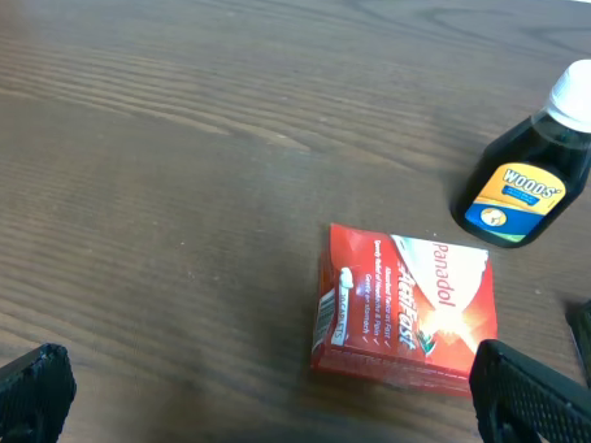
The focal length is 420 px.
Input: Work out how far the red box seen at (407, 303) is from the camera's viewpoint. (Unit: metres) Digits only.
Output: 0.198
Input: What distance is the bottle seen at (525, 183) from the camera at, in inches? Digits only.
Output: 8.8
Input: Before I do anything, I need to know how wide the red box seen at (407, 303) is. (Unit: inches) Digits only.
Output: 3.3
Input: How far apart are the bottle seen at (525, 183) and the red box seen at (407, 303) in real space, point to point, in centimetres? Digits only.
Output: 9.6
